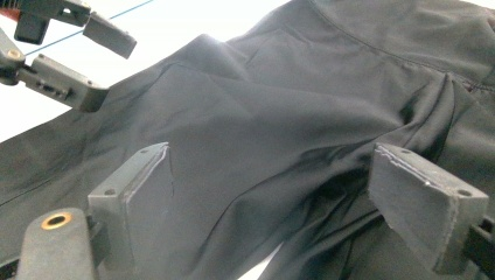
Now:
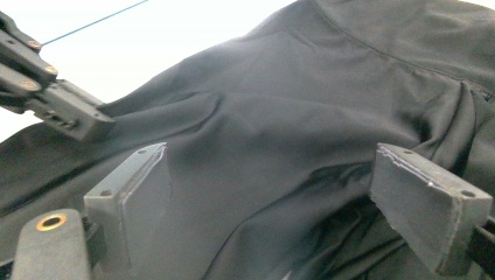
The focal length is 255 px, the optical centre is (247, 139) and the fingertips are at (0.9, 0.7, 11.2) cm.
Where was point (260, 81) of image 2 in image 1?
[258, 73]
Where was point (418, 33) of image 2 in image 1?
[408, 29]
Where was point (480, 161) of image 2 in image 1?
[458, 143]
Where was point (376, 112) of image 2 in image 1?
[364, 100]
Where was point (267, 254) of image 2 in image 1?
[260, 227]
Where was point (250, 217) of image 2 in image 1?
[243, 193]
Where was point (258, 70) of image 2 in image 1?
[255, 63]
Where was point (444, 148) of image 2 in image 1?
[423, 131]
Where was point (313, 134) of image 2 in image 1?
[304, 120]
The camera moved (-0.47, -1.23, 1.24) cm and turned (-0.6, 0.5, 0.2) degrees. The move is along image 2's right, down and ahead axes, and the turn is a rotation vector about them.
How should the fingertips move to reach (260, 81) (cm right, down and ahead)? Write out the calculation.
In image 1: (258, 73)
Lens distortion: small
Without the rotation = (258, 73) rotated by (0.6, -0.5, -0.2) degrees = (256, 70)
Disparity in y = 70 − 81 = -11 px
Pixels from centre = 70 − 139 = -69 px
Depth = (focal length × move down − pixels from centre × move ahead) / disparity = (255 × (-1.23) − (-69) × 1.24) / (-11) = (-313.65 − (-85.56)) / (-11) = -228.09 / (-11) = 20.7 cm
Right of the camera = (x − centre x) × depth / focal length = (260 − 247) × 20.7 / 255 = 1.1 cm
Down from the camera = (y − centre y) × depth / focal length = (81 − 139) × 20.7 / 255 = -4.7 cm
Offset = (right, down, depth) − fingertips = (1.1, -4.7, 20.7) − (0.9, 0.7, 11.2) = (0.2, -5.4, 9.5) cm
Between the fingers? no
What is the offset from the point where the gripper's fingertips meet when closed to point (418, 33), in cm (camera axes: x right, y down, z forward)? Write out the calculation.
In image 1: (408, 29)
Lens distortion: small
Without the rotation = (408, 29) rotated by (0.6, -0.5, -0.2) degrees = (405, 26)
Disparity in x = 405 − 418 = -13 px
Pixels from centre = 405 − 247 = 158 px
Depth = (focal length × move right − pixels from centre × move ahead) / disparity = (255 × (-0.47) − 158 × 1.24) / (-13) = (-119.85 − 195.92) / (-13) = -315.77 / (-13) = 24.3 cm
Right of the camera ≈ 16.6 cm
Down from the camera ≈ -10.3 cm
Offset = (right, down, depth) − fingertips = (16.6, -10.3, 24.3) − (0.9, 0.7, 11.2) = (15.7, -11.0, 13.1) cm
Between the fingers? no
